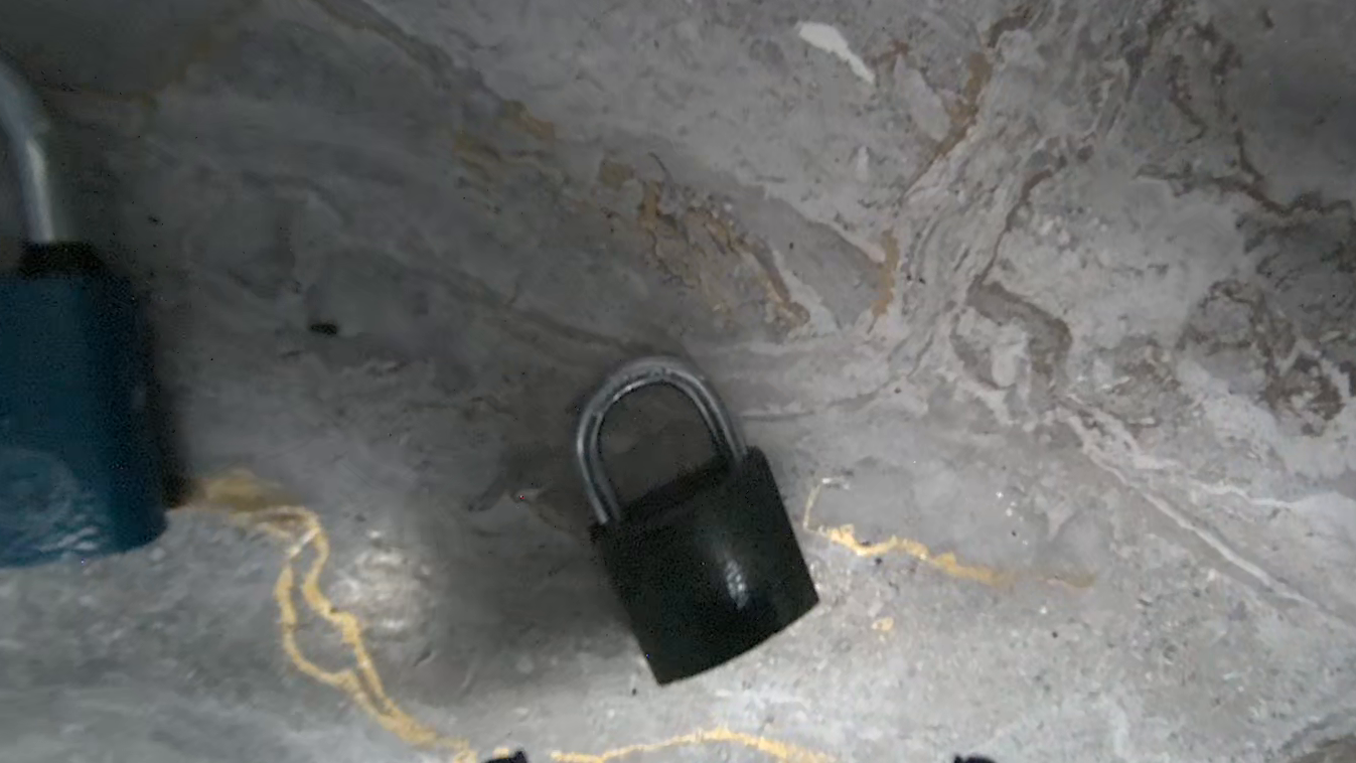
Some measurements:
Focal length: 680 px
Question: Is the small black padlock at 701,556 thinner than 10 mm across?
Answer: No

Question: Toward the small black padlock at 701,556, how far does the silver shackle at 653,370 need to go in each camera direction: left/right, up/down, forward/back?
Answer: 8 mm to the right; 28 mm down; 5 mm back

